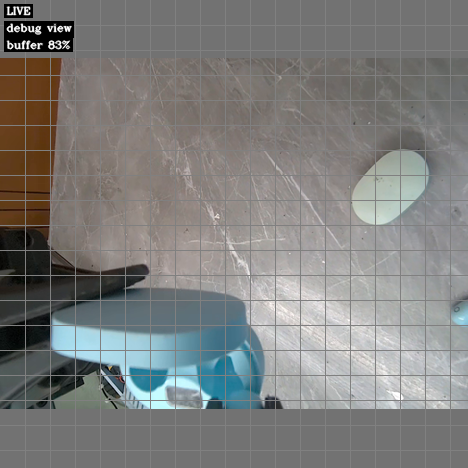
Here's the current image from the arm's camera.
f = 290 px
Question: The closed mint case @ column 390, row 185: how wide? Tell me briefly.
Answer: 0.040 metres

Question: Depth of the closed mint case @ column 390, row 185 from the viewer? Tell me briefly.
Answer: The closed mint case @ column 390, row 185 sits about 0.221 metres away.

